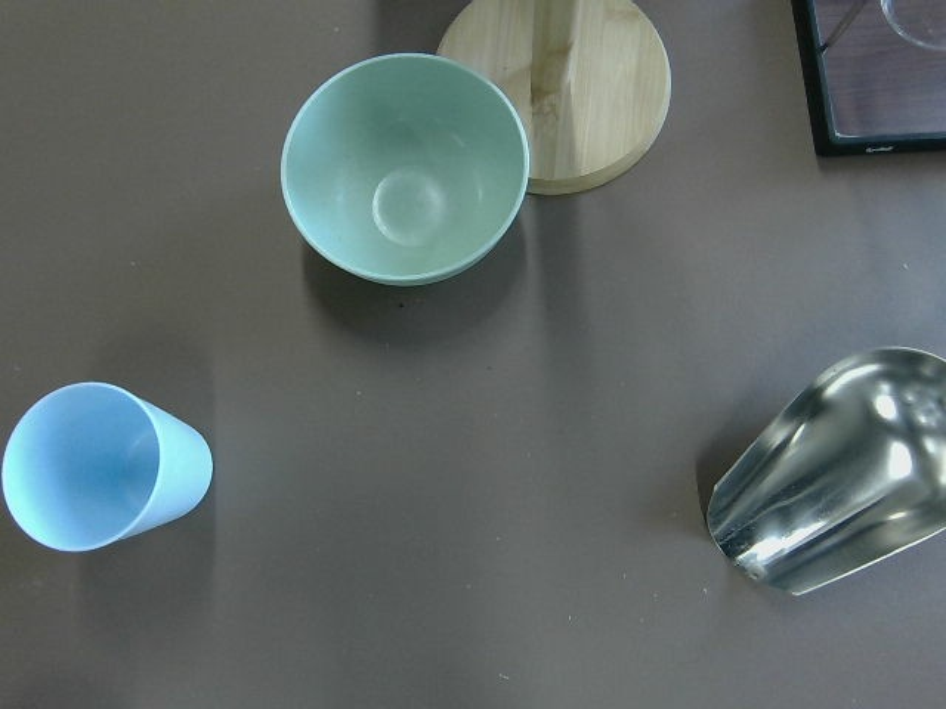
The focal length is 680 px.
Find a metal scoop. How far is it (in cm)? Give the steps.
Location: (835, 471)
Endpoints: (802, 392), (879, 560)
Apparent size = √((879 − 802)² + (560 − 392)²) = 185 px
Actual size ≈ 9.6 cm
Depth = focal length × actual size / apparent size = 680 × 9.6 / 185 = 35.3 cm
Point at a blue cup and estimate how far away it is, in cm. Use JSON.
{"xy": [98, 466], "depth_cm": 37.7}
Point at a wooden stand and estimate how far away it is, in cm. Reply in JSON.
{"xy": [590, 76], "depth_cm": 42.8}
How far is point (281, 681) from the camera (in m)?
0.371
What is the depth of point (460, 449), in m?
0.394
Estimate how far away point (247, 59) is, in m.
0.451
